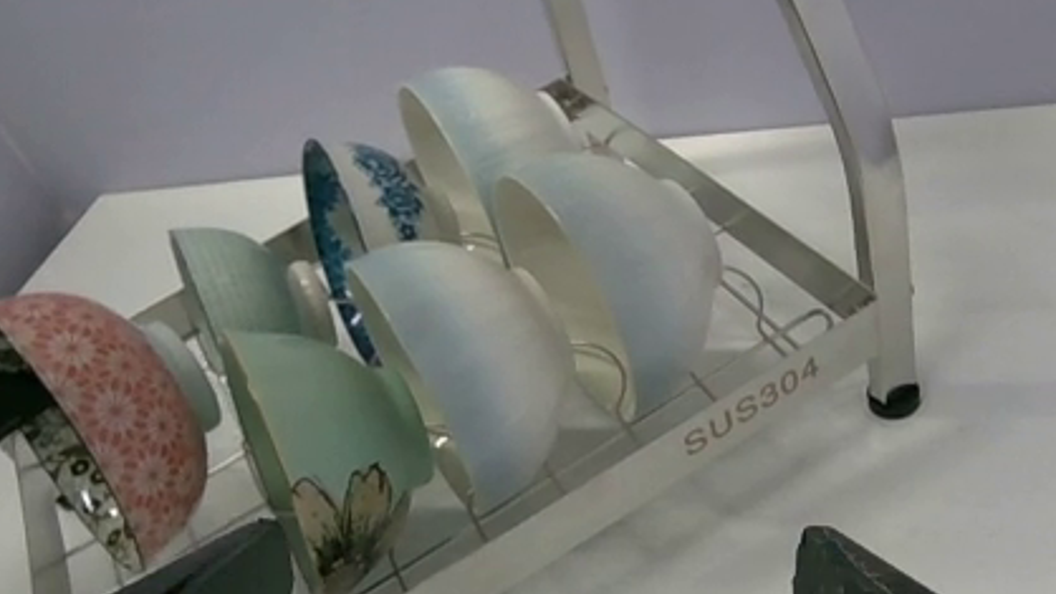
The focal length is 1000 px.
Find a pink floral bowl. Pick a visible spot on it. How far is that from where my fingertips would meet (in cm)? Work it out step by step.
Where the fingertips would meet: at (535, 551), depth ~ 14.9 cm
Pink floral bowl: at (122, 446), depth ~ 34.2 cm
Forward = object depth - fingertip depth = 34.2 - 14.9 = 19.3 cm
Right of the fingertips ~ -14.9 cm
Down from the fingertips ~ -1.2 cm
Distance = sqrt(forward**2 + right**2 + down**2) = sqrt(19.3**2 + (-14.9)**2 + (-1.2)**2) = 24.4 cm
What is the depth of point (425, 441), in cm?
40.6
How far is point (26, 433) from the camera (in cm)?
41.2
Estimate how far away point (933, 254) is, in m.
0.520
